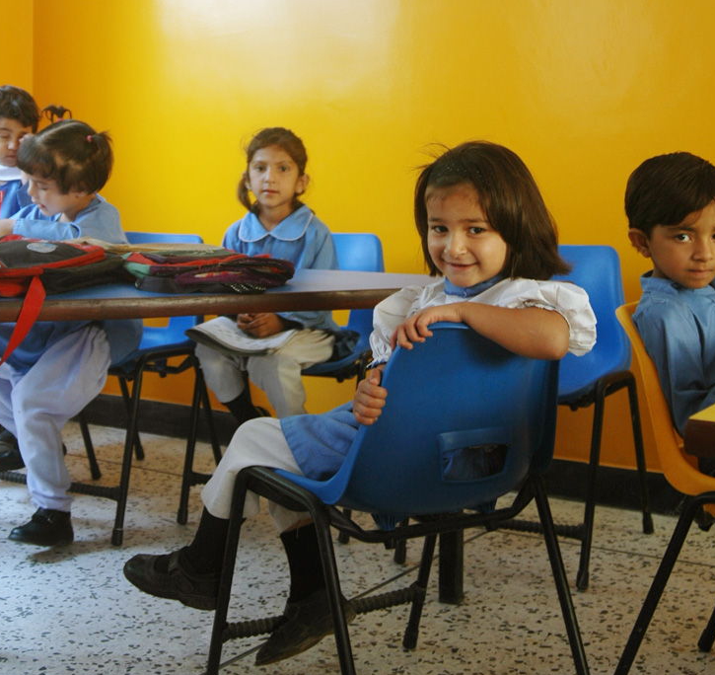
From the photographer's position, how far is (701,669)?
68.4 inches

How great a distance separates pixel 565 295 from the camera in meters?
1.33

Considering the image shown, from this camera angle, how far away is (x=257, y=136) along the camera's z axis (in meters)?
2.94

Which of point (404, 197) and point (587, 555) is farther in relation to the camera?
point (404, 197)

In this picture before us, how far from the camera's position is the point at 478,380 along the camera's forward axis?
1268mm

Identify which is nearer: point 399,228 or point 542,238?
point 542,238

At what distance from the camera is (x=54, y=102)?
12.9ft

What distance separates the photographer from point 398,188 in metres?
3.17

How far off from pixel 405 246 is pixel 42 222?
1303 millimetres

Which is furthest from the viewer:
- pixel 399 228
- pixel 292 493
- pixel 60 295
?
pixel 399 228

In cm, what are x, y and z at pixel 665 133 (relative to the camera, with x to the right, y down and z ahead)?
(90, -60, 271)

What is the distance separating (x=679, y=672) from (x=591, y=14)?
1.91 metres

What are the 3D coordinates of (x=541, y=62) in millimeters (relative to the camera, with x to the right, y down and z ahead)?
(571, -851, 2860)

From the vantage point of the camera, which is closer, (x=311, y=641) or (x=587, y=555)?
(x=311, y=641)

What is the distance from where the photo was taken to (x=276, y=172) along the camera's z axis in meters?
2.88

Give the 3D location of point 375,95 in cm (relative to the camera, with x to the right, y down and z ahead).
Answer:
(6, -83, 317)

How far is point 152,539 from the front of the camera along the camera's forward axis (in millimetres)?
2443

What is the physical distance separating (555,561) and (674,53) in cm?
177

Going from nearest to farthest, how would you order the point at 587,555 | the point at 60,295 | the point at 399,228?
the point at 60,295, the point at 587,555, the point at 399,228

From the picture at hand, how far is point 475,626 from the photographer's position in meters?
1.93

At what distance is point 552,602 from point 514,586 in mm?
119

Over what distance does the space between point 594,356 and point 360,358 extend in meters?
0.63

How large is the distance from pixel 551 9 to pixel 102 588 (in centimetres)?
210
